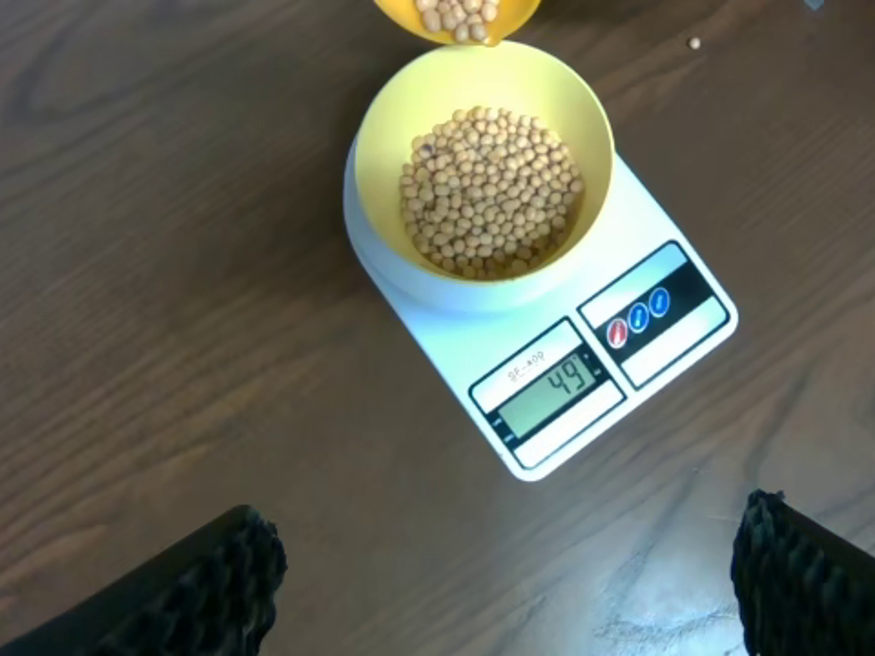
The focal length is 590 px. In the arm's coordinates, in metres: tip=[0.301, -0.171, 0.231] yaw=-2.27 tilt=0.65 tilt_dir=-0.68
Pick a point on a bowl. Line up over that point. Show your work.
Bowl: pixel (509, 75)
Going straight down, the gripper lands at: (512, 475)
Error right in the picture ≈ -0.002 m
Error up in the picture ≈ 0.196 m
Picture right, in the arm's axes = (cos(yaw), sin(yaw)) = (cos(-2.27), sin(-2.27)) = (-0.644, -0.765)
Picture up, in the arm's axes = (-sin(yaw), cos(yaw)) = (0.765, -0.644)
Move = error right × picture right + error up × picture up = -0.002 × (-0.644, -0.765) + 0.196 × (0.765, -0.644) = (0.151, -0.125) m
Target = tip + move = (0.301, -0.171) + (0.151, -0.125) = (0.452, -0.296) m
Length of the move = √(0.151² + (-0.125)²) = 0.196 m
Lined up before moving (within 0.02 m)? 0.196 ≥ 0.02, so no
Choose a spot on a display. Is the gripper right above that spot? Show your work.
Display: pixel (569, 379)
Going straight down, the gripper lands at: (512, 475)
Error right in the picture ≈ 0.031 m
Error up in the picture ≈ 0.051 m
Picture right, in the arm's axes = (cos(yaw), sin(yaw)) = (cos(-2.27), sin(-2.27)) = (-0.644, -0.765)
Picture up, in the arm's axes = (-sin(yaw), cos(yaw)) = (0.765, -0.644)
Move = error right × picture right + error up × picture up = 0.031 × (-0.644, -0.765) + 0.051 × (0.765, -0.644) = (0.019, -0.057) m
Target = tip + move = (0.301, -0.171) + (0.019, -0.057) = (0.320, -0.228) m
Length of the move = √(0.019² + (-0.057)²) = 0.060 m
Lined up (within 0.02 m)? 0.060 ≥ 0.02, so no
